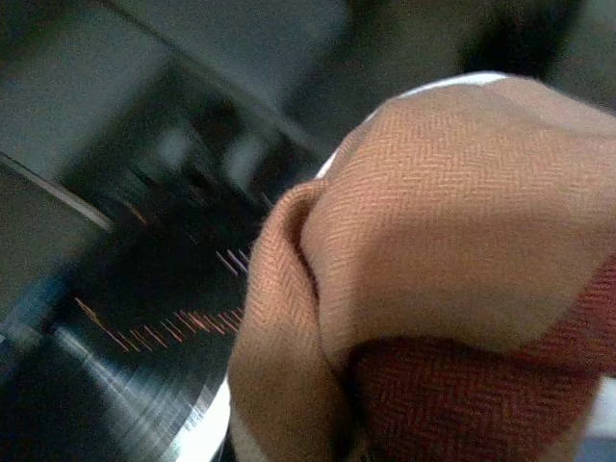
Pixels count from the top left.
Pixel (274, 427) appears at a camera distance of 0.06 meters.
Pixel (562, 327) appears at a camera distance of 0.05 meters.
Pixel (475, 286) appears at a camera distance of 0.05 meters.
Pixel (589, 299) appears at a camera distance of 0.05 meters.
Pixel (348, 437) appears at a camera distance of 0.06 meters.
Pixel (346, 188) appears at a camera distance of 0.06 meters.
